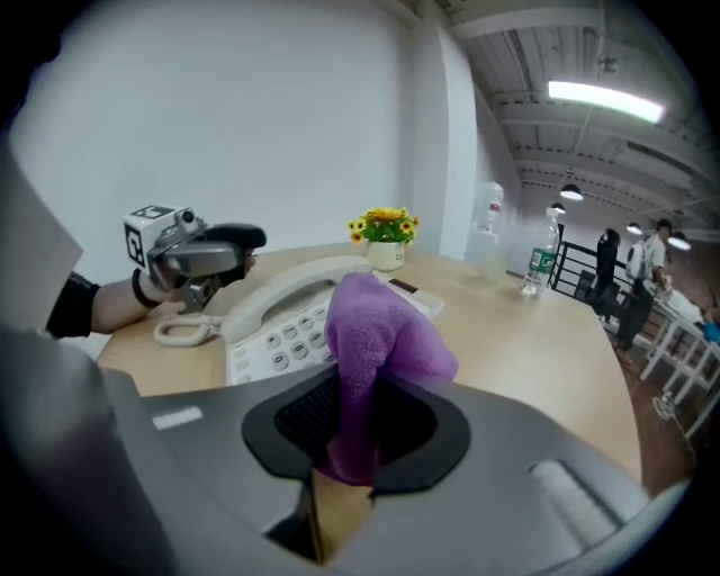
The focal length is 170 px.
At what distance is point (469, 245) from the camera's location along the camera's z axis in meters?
1.432

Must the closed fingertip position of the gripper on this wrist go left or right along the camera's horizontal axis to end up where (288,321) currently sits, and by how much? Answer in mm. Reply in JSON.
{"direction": "left", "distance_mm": 71}

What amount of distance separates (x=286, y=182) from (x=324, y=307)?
0.678 metres

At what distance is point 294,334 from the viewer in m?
0.156

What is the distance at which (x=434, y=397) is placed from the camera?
0.198 ft

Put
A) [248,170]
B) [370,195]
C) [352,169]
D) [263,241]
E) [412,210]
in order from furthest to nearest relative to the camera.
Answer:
[412,210], [370,195], [352,169], [248,170], [263,241]

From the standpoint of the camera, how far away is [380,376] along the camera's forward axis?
0.086m

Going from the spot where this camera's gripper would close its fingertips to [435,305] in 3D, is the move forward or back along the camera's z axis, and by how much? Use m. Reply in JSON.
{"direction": "forward", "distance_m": 0.051}

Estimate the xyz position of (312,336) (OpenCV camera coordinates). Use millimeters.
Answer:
(-46, 50, 151)

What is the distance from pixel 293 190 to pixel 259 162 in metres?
0.180

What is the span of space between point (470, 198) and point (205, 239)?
1.568m

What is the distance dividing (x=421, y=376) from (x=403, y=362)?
0.58 inches

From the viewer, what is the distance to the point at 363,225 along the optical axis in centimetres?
39.5

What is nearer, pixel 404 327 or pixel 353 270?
pixel 404 327

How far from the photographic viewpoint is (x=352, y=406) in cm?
8.4

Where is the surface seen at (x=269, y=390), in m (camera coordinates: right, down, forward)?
(-0.039, 0.046, 0.060)

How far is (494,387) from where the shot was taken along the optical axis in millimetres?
138

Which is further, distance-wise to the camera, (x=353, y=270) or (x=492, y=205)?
(x=492, y=205)

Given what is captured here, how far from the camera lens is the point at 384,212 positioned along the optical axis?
42.3cm

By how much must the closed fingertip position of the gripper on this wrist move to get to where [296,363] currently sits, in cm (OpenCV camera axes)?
(-4.7, 1.4, 2.2)

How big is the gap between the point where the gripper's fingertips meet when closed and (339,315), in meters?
0.034

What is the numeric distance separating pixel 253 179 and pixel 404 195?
0.877m

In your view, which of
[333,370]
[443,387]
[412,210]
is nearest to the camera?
[443,387]

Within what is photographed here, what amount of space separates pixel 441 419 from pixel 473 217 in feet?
6.085

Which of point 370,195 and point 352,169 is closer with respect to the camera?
point 352,169

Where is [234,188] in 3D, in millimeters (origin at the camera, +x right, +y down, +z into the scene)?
(-480, -363, 505)

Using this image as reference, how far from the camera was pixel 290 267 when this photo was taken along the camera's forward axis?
1.580 feet
